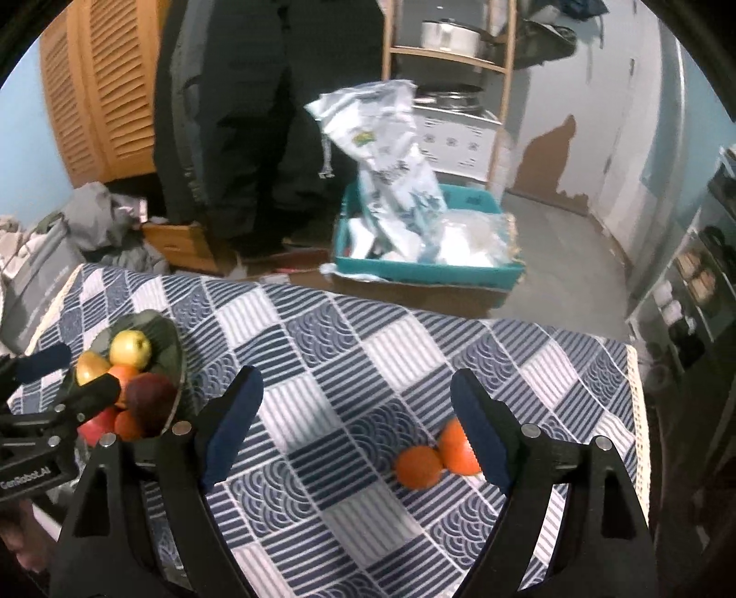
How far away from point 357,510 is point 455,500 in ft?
0.340

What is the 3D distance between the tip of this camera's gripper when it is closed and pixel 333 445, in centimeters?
18.7

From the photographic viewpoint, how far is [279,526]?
0.204 m

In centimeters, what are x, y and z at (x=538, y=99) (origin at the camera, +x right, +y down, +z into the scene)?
(90.7, -98.4, 92.6)

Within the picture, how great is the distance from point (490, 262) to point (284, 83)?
0.509 metres

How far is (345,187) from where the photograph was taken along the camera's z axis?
582mm

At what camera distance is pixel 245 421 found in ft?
0.298

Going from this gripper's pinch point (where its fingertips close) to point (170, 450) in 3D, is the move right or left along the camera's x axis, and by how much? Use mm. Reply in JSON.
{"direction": "left", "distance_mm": 55}

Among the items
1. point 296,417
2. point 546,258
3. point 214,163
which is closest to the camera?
point 296,417

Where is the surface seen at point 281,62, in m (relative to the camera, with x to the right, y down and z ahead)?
(-0.135, -0.424, 0.368)

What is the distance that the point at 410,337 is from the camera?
1.114ft

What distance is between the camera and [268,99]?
0.402 metres

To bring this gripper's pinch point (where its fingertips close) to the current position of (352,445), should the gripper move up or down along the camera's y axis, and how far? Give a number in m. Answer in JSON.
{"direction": "down", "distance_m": 0.120}

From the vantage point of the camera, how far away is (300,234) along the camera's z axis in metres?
0.843

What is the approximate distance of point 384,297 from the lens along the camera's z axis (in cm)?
52.3

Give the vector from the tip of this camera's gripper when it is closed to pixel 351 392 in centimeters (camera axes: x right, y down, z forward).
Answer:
(-0.7, 7.1, 18.1)

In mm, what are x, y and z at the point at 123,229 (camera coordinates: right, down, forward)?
(-752, -220, 674)

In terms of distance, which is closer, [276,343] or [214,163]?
[276,343]

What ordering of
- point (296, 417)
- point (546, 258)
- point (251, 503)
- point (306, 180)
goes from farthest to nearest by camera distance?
point (546, 258)
point (306, 180)
point (296, 417)
point (251, 503)

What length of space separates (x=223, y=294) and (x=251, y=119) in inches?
12.38

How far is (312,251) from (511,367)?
630 millimetres

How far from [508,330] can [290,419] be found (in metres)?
0.292

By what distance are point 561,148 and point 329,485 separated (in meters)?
1.732

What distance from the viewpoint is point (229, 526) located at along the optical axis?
0.624 feet

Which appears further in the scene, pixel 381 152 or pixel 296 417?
pixel 381 152

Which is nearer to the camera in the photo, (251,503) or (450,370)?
(251,503)

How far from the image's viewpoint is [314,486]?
0.240 metres
